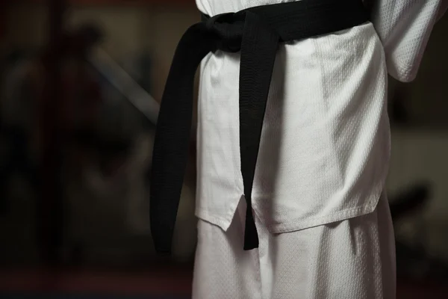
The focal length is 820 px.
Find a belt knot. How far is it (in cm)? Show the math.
Position in the image: (227, 30)
Edge pixels: (223, 13), (233, 52)
Apparent size = √((233 - 223)² + (52 - 13)²) = 40 px
Physical size ≈ 5.2 cm
Depth = focal length · physical size / apparent size = 820 · 5.2 / 40 = 106.6 cm
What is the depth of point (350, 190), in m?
0.99
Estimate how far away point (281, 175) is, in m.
1.03
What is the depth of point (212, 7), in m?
1.11
